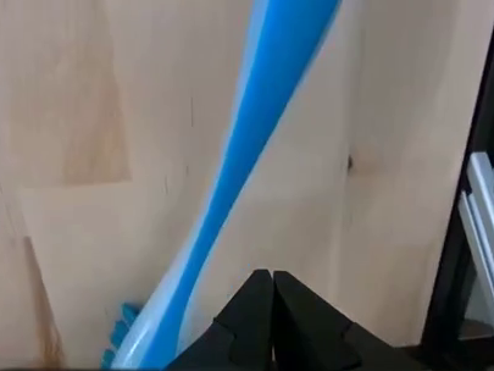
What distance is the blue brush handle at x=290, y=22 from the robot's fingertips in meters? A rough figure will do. 0.07 m
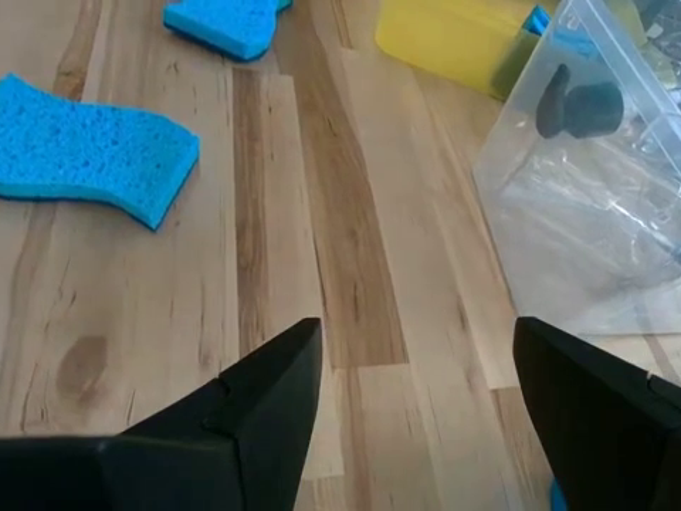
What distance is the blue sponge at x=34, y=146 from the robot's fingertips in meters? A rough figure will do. 0.23 m
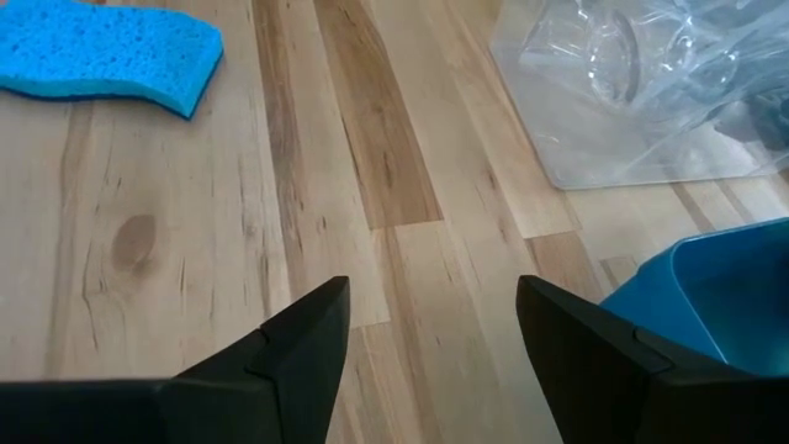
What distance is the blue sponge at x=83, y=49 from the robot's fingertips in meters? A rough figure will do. 0.23 m
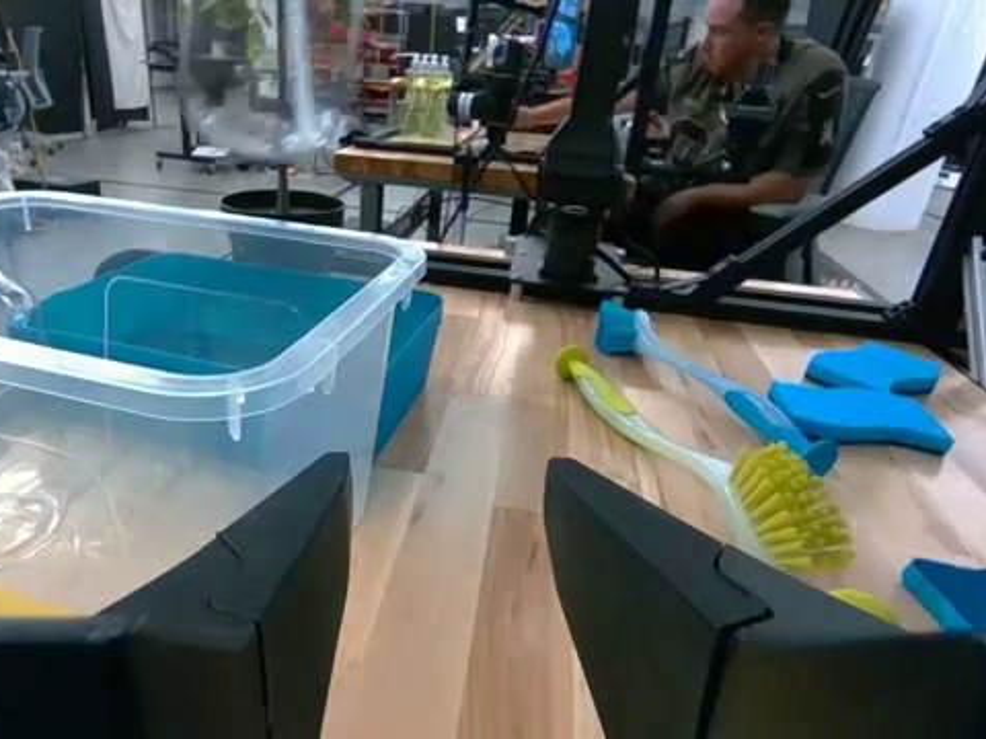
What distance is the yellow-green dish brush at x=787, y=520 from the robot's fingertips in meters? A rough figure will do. 0.30 m
